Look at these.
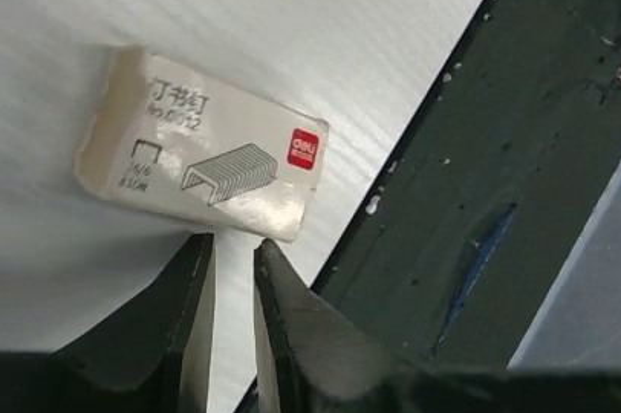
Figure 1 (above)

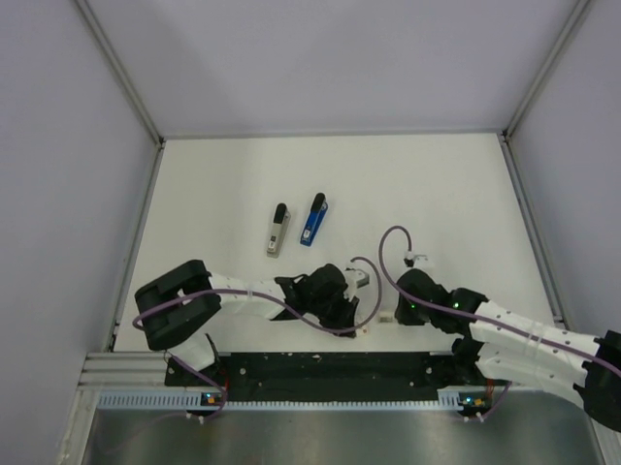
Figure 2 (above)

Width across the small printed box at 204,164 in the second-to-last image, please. About 1.2 inches
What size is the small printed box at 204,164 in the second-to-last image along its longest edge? About 2.1 inches
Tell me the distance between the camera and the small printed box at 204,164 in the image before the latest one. About 5.0 inches
